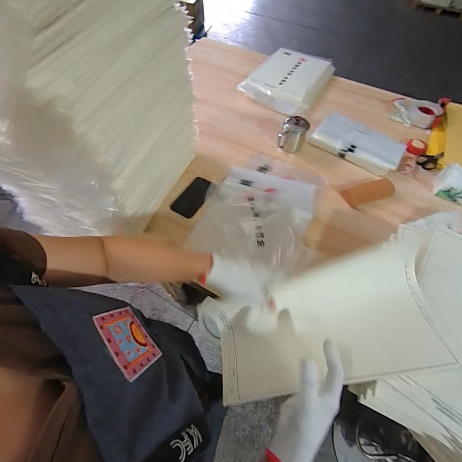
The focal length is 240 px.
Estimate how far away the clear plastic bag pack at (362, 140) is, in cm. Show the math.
Edges: (318, 125), (399, 164)
Actual size ≈ 33.0 cm
Size in pixels = √((399 − 318)² + (164 − 125)²) = 90 px
Depth = focal length × actual size / size in pixels = 240 × 33.0 / 90 = 88.0 cm
